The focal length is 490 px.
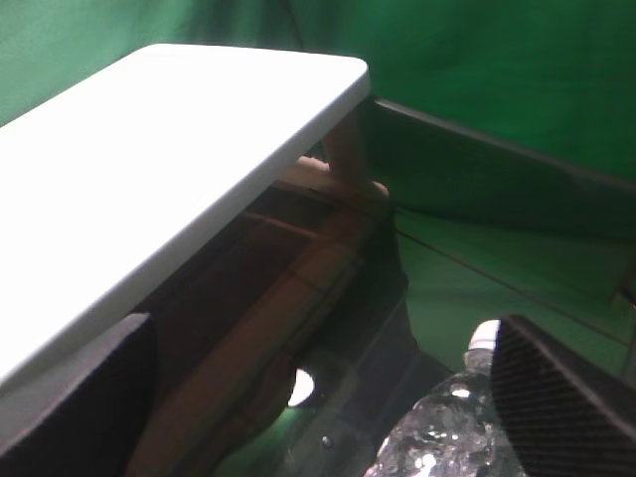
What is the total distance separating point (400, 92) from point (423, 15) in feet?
0.298

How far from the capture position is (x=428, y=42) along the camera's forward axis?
541mm

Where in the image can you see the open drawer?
(299,288)

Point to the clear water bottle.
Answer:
(447, 437)

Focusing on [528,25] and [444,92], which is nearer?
[528,25]

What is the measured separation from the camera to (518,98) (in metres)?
0.503

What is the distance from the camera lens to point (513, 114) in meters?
0.515

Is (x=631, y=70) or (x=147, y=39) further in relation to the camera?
(x=147, y=39)

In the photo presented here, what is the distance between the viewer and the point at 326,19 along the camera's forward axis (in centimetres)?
61.6

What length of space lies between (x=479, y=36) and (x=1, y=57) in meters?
0.468

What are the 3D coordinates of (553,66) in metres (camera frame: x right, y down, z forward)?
(0.221, -0.147, 0.463)

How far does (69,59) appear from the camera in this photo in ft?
1.624

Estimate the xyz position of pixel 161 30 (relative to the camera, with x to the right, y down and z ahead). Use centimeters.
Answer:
(-16.9, -20.7, 53.1)

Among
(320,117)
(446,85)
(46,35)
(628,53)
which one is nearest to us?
(320,117)

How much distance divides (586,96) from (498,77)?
8.7cm

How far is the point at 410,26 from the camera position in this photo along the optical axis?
54.6 cm

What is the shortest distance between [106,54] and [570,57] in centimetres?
45.1

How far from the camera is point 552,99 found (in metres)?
0.479

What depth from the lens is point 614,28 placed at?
0.413m
